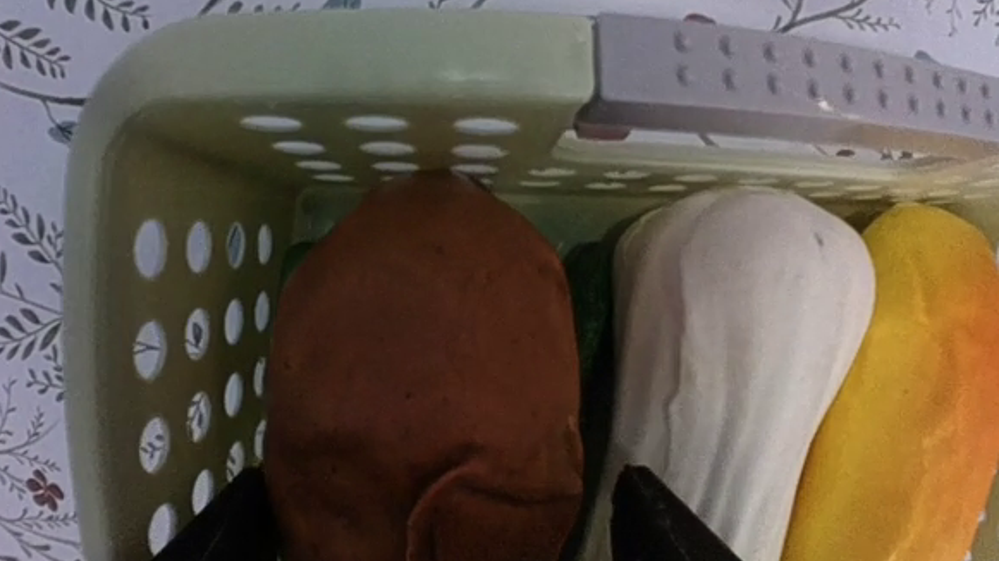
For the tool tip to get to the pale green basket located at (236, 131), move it 1.1 inches to the left, 2.5 inches up and 0.4 inches forward.
